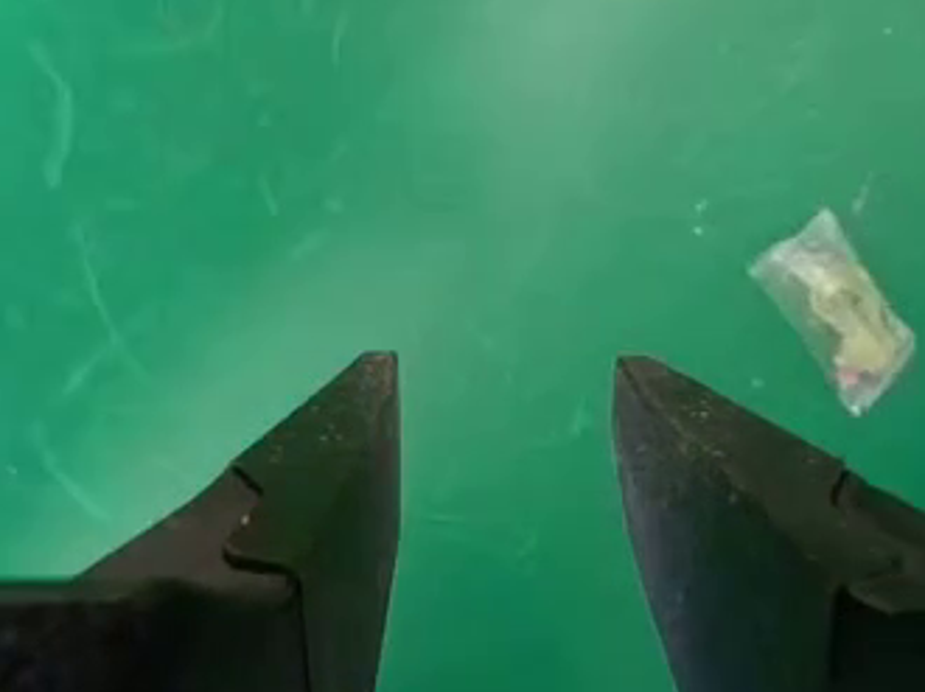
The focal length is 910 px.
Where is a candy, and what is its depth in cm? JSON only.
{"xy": [833, 312], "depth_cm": 35.0}
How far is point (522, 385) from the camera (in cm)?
34.3
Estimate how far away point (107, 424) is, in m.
0.331
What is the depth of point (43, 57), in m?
0.308
